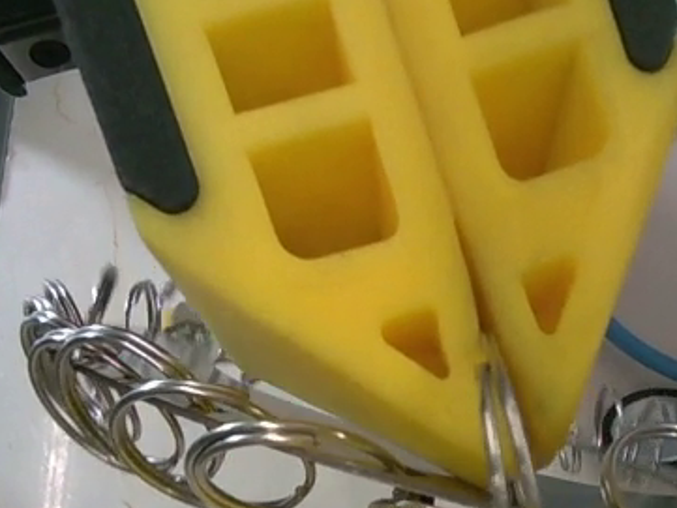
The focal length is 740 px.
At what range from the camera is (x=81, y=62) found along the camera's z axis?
0.065m

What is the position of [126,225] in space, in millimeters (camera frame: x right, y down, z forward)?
(-96, -12, 351)

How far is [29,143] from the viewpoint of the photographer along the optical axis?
1.233 ft

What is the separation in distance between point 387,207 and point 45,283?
11.79 inches

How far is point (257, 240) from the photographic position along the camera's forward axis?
2.46 inches

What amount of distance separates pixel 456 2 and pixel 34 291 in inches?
11.96

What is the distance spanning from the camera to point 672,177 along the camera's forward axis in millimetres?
365

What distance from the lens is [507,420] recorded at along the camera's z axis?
6.0 centimetres

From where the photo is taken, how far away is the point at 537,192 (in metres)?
0.063

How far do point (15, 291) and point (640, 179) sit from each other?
31.8 centimetres

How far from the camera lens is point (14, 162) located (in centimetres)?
37.0

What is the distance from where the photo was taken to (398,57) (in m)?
0.064

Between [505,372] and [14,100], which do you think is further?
[14,100]

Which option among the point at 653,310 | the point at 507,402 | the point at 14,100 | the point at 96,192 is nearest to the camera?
the point at 507,402

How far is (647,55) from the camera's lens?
0.210ft

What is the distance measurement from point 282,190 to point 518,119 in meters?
0.023

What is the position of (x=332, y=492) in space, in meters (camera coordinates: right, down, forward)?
(-0.002, 0.094, 0.284)

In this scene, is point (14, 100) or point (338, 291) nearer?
point (338, 291)

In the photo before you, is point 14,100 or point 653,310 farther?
point 14,100

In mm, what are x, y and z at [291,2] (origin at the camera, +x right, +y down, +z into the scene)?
(-4, -21, 64)

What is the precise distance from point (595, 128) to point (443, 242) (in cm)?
1.8

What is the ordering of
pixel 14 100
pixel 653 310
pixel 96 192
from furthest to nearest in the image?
pixel 14 100, pixel 96 192, pixel 653 310

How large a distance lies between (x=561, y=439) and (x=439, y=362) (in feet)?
0.044
